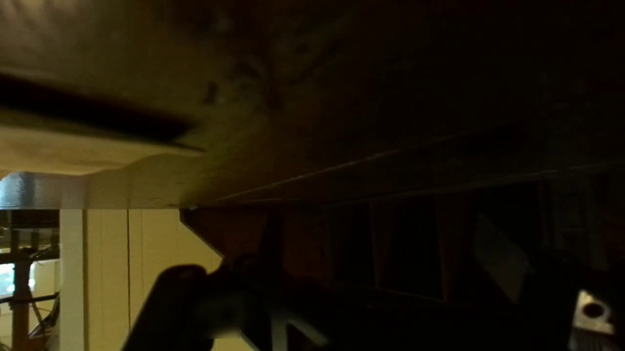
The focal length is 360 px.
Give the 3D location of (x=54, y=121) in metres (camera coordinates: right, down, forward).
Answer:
(-0.061, -0.013, 0.084)

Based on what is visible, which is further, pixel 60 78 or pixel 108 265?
pixel 108 265

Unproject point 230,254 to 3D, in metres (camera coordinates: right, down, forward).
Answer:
(-0.125, 0.115, 0.533)

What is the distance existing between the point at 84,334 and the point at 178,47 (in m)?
0.92

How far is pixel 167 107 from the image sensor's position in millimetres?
87

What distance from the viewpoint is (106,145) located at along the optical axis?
10.2 cm

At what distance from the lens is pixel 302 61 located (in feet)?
0.22

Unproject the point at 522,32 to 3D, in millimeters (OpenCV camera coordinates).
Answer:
(35, -25, 61)

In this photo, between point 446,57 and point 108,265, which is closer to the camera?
point 446,57

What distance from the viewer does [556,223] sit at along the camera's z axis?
309mm

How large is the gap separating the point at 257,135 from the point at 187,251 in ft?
2.82

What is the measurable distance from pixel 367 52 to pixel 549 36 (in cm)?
3.2

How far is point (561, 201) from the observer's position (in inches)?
11.94

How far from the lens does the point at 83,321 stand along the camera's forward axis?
0.77m

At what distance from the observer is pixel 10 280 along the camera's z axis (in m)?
2.04

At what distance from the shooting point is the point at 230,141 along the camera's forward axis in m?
0.13

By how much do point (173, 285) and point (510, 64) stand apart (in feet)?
0.33

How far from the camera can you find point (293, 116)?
0.10 m

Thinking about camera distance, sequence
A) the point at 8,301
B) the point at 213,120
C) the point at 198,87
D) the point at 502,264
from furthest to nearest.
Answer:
1. the point at 8,301
2. the point at 502,264
3. the point at 213,120
4. the point at 198,87

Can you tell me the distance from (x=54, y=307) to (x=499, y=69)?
264.6 centimetres

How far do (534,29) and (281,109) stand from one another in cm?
5.8

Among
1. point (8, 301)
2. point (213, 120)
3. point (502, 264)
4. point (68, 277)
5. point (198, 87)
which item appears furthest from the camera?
point (8, 301)

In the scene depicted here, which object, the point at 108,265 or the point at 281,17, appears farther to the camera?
the point at 108,265
